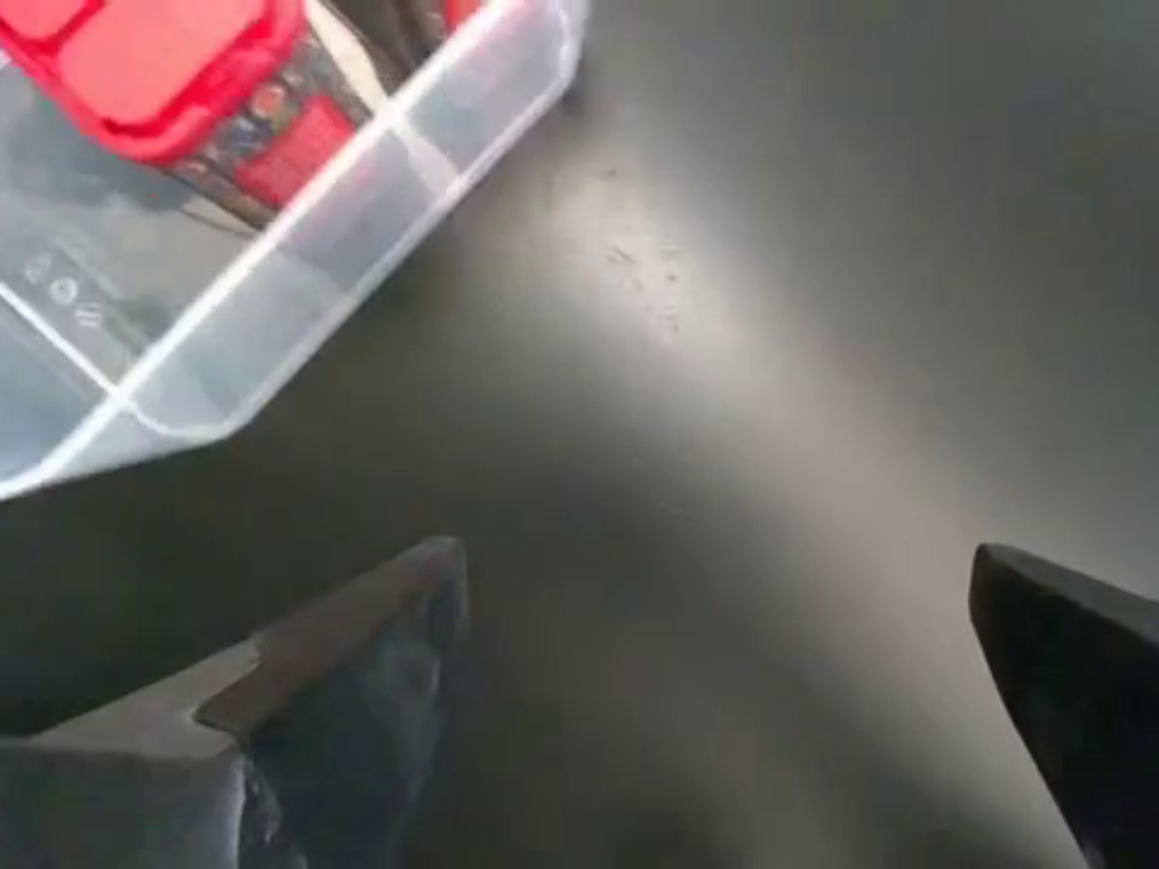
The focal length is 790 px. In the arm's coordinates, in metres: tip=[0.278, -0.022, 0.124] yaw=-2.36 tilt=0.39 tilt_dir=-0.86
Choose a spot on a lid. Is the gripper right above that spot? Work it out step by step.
Lid: at (148, 68)
Where the gripper would land: (674, 515)
Gap right in the image ≈ -0.101 m
Gap up in the image ≈ 0.087 m
Image right, in the arm's axes = (cos(yaw), sin(yaw)) = (cos(-2.36), sin(-2.36)) = (-0.710, -0.704)
Image up, in the arm's axes = (-sin(yaw), cos(yaw)) = (0.704, -0.710)
Move = gap right × image right + gap up × image up = -0.101 × (-0.710, -0.704) + 0.087 × (0.704, -0.710) = (0.133, 0.009) m
Target = tip + move = (0.278, -0.022) + (0.133, 0.009) = (0.411, -0.013) m
Length of the move = √(0.133² + 0.009²) = 0.133 m
Lined up (within 0.02 m)? 0.133 ≥ 0.02, so no
